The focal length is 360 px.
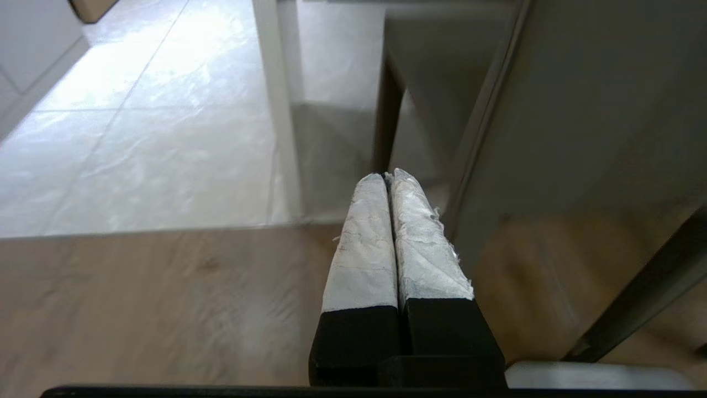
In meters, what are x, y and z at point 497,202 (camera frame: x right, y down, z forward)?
(0.125, 0.000, 0.315)

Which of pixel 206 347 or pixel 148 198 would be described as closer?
pixel 206 347

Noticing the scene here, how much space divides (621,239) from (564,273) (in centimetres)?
24.7

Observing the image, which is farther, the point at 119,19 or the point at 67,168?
the point at 119,19

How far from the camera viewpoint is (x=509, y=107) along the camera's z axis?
244mm

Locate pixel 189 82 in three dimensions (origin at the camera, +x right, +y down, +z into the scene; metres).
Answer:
(-0.677, -0.492, 1.460)

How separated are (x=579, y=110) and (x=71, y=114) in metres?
1.620

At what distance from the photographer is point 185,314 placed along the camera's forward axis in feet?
2.664

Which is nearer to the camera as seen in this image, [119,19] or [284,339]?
[284,339]

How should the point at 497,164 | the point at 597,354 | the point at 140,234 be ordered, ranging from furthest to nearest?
1. the point at 140,234
2. the point at 597,354
3. the point at 497,164

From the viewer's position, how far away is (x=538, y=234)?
3.389 ft

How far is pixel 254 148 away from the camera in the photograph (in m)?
1.189

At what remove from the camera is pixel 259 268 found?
2.948 feet

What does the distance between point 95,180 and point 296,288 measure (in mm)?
736

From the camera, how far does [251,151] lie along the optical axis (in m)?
1.180

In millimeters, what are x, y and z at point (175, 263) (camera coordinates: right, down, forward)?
(-452, 153, 898)

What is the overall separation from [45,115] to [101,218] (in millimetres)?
646

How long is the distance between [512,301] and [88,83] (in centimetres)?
174.6

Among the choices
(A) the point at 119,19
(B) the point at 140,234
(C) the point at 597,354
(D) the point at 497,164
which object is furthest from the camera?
(A) the point at 119,19

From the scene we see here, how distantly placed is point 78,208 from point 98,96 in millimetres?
615

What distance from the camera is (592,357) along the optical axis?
670 millimetres

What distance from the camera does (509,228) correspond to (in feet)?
3.390

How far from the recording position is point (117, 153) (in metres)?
1.164
